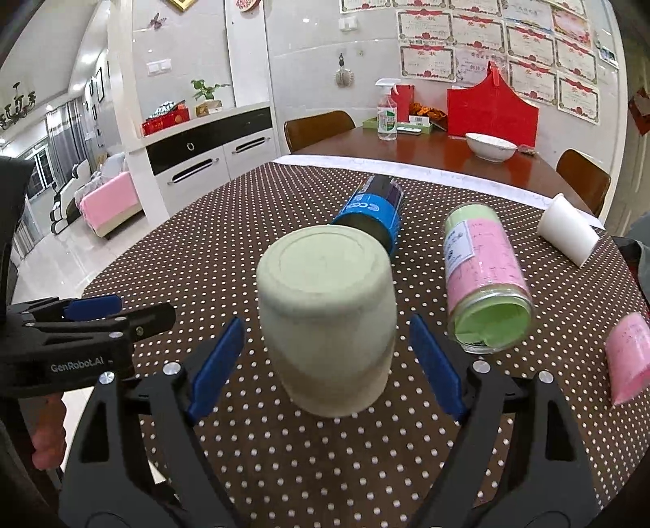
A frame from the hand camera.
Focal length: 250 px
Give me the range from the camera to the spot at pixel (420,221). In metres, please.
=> 0.33 metres.
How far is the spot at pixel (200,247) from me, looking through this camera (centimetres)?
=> 32 centimetres.
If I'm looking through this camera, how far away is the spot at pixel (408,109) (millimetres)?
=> 985 millimetres.
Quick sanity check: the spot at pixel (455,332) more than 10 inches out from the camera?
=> No.
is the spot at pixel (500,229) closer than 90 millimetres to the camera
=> No.
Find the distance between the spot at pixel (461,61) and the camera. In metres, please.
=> 0.80 metres.
